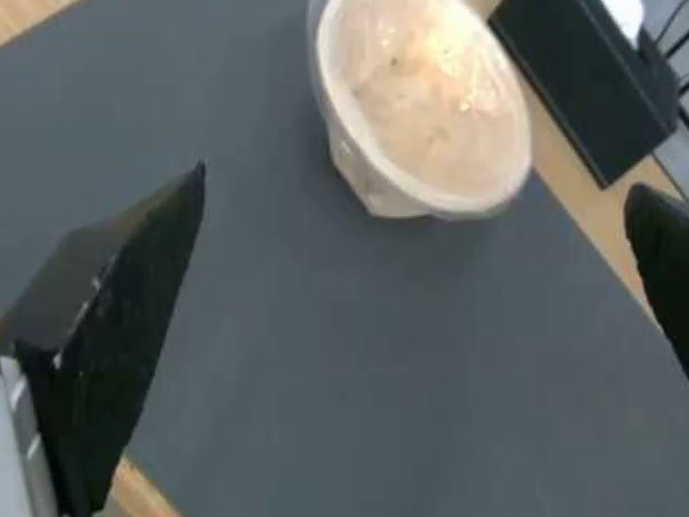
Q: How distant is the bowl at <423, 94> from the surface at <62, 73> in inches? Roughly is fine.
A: 10 in.
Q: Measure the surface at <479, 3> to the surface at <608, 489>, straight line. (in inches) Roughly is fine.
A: 16 in.
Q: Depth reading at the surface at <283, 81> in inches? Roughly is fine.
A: 16 in.
